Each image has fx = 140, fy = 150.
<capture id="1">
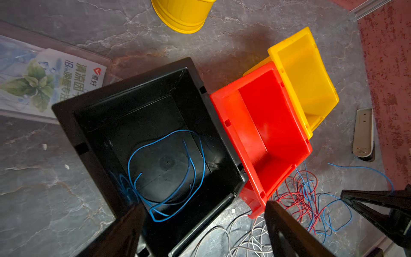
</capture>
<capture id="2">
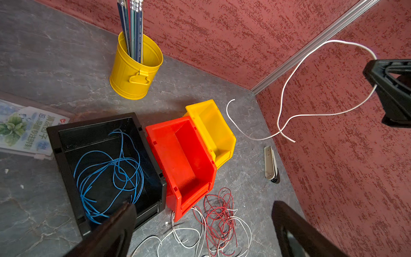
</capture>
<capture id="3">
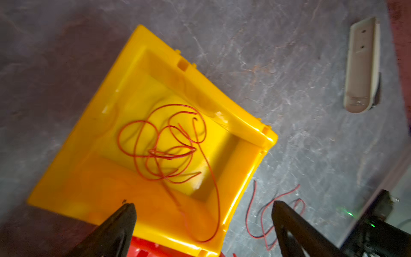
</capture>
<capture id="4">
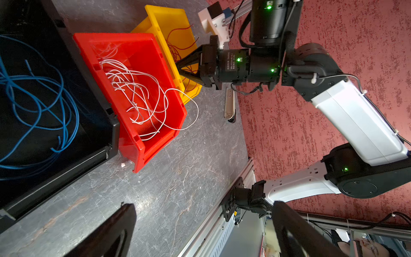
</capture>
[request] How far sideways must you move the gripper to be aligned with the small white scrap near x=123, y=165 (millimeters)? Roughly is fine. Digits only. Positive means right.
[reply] -140
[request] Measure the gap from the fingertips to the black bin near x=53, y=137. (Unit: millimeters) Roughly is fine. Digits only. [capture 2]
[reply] 224
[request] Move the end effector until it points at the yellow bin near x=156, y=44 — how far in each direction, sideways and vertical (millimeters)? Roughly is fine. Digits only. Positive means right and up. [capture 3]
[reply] (-32, +91)
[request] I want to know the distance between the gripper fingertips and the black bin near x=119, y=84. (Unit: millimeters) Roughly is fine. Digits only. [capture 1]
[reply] 112
